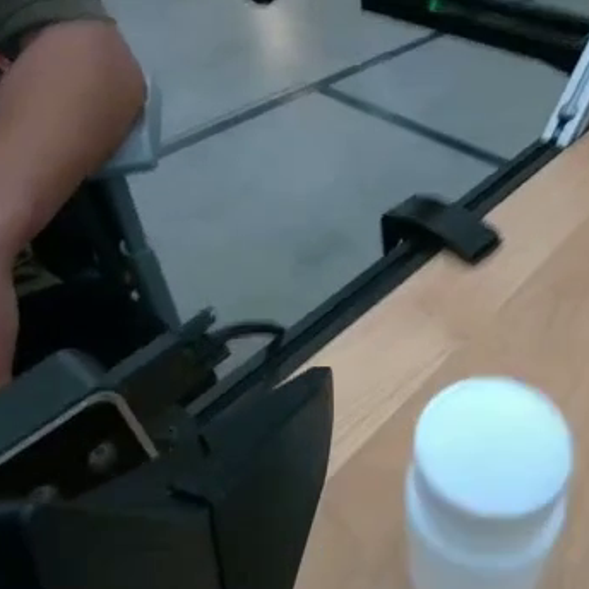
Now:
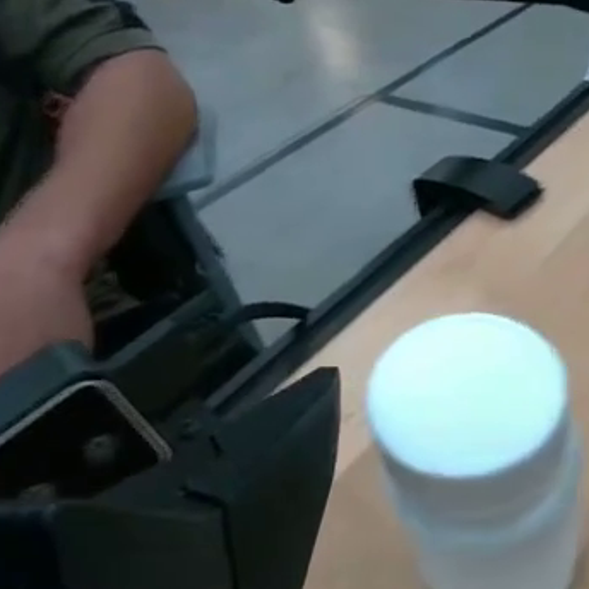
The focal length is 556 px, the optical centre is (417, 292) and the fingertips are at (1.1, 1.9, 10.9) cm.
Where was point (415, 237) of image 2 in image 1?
[384, 270]
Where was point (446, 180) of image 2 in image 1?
[412, 218]
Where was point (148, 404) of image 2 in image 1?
[145, 415]
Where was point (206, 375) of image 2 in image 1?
[193, 388]
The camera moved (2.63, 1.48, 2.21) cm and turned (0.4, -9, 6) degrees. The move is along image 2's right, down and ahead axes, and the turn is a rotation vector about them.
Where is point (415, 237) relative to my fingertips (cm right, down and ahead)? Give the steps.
Match in image 1: (384, 270)
Lens distortion: small
Without the rotation = (384, 270) rotated by (-0.4, 9, -6) degrees = (469, 273)
Disparity in x = 469 − 415 = 54 px
Pixels from centre = 469 − 417 = 52 px
Depth = (focal length × move right − pixels from centre × move ahead) / disparity = (556 × 2.63 − 52 × 2.21) / 54 = (1462.28 − 114.92) / 54 = 1347.36 / 54 = 25.0 cm
Right of the camera = (x − centre x) × depth / focal length = (415 − 417) × 25.0 / 556 = -0.1 cm
Down from the camera = (y − centre y) × depth / focal length = (237 − 292) × 25.0 / 556 = -2.5 cm
Offset = (right, down, depth) − fingertips = (-0.1, -2.5, 25.0) − (1.1, 1.9, 10.9) = (-1.2, -4.4, 14.1) cm
Is that point where the fingertips would close? no
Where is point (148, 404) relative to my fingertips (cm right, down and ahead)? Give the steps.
Match in image 1: (145, 415)
Lens distortion: small
Without the rotation = (145, 415) rotated by (-0.4, 9, -6) degrees = (259, 434)
Disparity in x = 259 − 148 = 111 px
Pixels from centre = 259 − 417 = -158 px
Depth = (focal length × move right − pixels from centre × move ahead) / disparity = (556 × 2.63 − (-158) × 2.21) / 111 = (1462.28 − (-349.18)) / 111 = 1811.46 / 111 = 16.3 cm
Right of the camera = (x − centre x) × depth / focal length = (148 − 417) × 16.3 / 556 = -7.9 cm
Down from the camera = (y − centre y) × depth / focal length = (404 − 292) × 16.3 / 556 = 3.3 cm
Offset = (right, down, depth) − fingertips = (-7.9, 3.3, 16.3) − (1.1, 1.9, 10.9) = (-9.0, 1.4, 5.4) cm
Is that point where the fingertips would close? no
